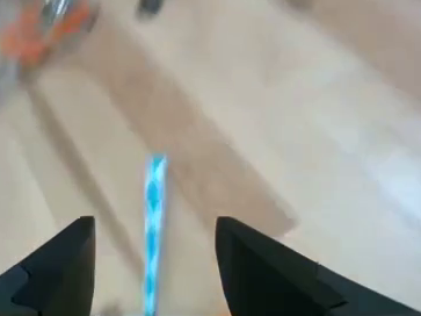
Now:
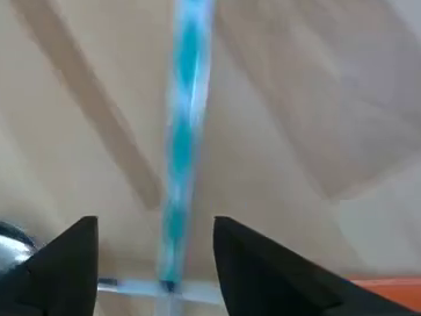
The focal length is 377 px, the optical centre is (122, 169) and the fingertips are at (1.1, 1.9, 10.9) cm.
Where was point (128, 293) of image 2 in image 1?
out of view
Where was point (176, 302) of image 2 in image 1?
out of view
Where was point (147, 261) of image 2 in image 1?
[138, 309]
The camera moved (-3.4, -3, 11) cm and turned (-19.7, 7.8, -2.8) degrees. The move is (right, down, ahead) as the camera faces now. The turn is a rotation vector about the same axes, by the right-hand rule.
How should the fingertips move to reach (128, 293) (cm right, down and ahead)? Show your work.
Match in image 1: out of view, so can't triangulate
Estimated depth ~ 13.6 cm
Right of the camera = (x - centre x) * depth / focal length = (128 - 122) * 13.6 / 377 = 0.2 cm
Down from the camera = (y - centre y) * depth / focal length = (293 - 169) * 13.6 / 377 = 4.5 cm
Offset = (right, down, depth) - fingertips = (0.2, 4.5, 13.6) - (1.1, 1.9, 10.9) = (-0.9, 2.6, 2.7) cm
Is that point where the fingertips would close? no
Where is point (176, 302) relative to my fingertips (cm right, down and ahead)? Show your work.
Match in image 1: out of view, so can't triangulate
Estimated depth ~ 13.1 cm
Right of the camera = (x - centre x) * depth / focal length = (176 - 122) * 13.1 / 377 = 1.9 cm
Down from the camera = (y - centre y) * depth / focal length = (302 - 169) * 13.1 / 377 = 4.6 cm
Offset = (right, down, depth) - fingertips = (1.9, 4.6, 13.1) - (1.1, 1.9, 10.9) = (0.8, 2.7, 2.2) cm
Is that point where the fingertips would close? no
